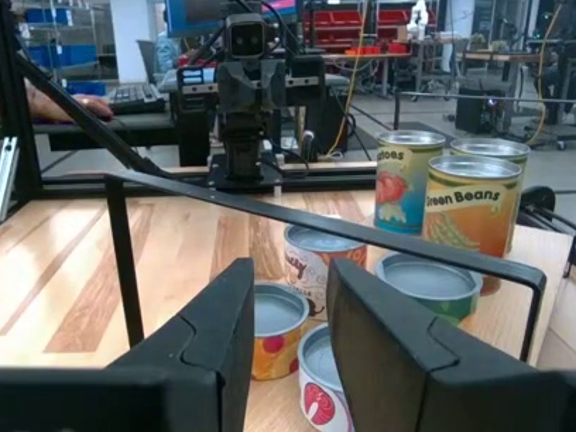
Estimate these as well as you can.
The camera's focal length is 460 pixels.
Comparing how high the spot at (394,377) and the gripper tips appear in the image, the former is lower.
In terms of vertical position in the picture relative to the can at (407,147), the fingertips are further down.
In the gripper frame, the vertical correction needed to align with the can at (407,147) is 5.5 centimetres down.
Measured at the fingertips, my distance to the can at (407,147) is 38.6 centimetres.
